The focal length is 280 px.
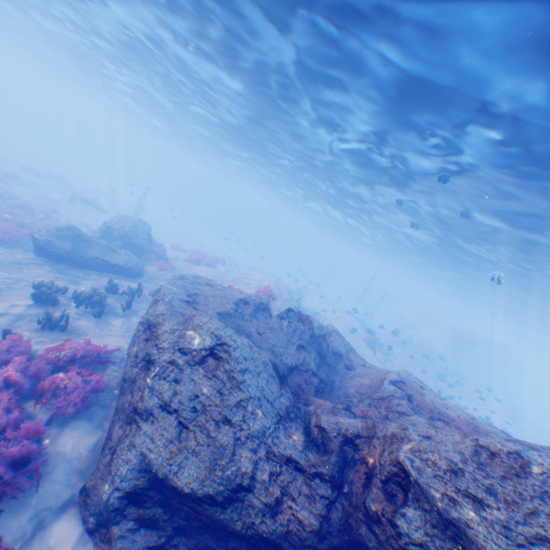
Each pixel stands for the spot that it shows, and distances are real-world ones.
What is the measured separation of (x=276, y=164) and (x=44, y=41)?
92.6 feet

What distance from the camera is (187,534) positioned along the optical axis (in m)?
5.08

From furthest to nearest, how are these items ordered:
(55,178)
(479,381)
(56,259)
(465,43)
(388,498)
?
1. (479,381)
2. (55,178)
3. (56,259)
4. (465,43)
5. (388,498)

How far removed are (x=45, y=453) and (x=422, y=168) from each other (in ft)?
55.9

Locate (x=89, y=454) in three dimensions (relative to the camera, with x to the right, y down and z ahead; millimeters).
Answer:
(-3993, 3864, 5930)

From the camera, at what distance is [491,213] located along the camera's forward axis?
564 inches

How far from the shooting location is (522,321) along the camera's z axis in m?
36.0

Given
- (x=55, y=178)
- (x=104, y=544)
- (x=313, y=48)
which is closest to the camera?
(x=104, y=544)

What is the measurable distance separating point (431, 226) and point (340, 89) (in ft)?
44.3

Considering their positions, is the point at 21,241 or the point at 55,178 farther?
the point at 55,178

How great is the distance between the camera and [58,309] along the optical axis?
10.4 metres

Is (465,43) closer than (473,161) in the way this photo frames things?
Yes

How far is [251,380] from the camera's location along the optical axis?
19.5ft

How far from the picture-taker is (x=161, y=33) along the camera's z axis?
575 inches

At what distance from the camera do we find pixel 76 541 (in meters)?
4.79

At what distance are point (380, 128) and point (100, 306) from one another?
48.0ft

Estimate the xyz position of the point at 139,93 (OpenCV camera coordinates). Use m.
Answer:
(-14.01, -18.82, 28.47)

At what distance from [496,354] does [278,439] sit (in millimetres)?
48814

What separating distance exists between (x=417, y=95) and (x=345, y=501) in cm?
1177

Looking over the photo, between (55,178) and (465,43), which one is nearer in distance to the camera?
(465,43)

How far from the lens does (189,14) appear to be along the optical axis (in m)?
11.8

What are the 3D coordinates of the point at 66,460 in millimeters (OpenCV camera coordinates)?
(-4307, 3828, 5684)

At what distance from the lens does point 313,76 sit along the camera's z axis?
11461mm
